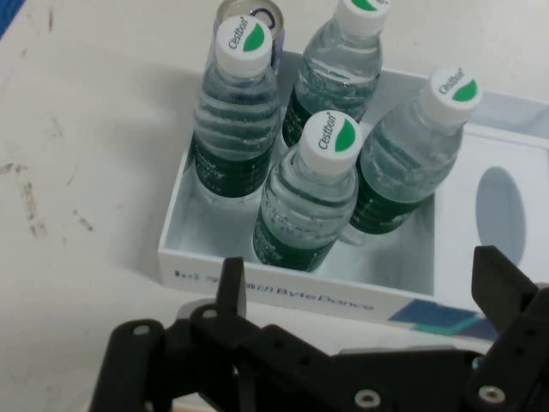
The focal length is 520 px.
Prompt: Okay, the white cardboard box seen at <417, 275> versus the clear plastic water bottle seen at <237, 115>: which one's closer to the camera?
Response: The clear plastic water bottle.

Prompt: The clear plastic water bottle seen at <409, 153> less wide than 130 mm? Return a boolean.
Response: True

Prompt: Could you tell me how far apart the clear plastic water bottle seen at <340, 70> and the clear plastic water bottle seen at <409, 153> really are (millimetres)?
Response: Approximately 74 mm.

